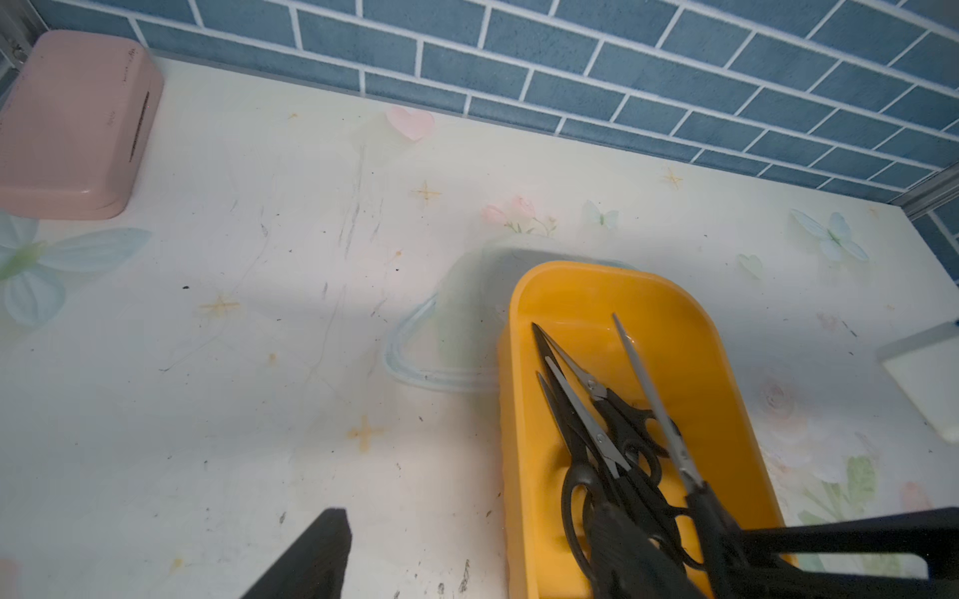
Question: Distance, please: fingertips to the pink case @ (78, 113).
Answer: 0.390 m

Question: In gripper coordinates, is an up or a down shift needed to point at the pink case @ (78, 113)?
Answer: up

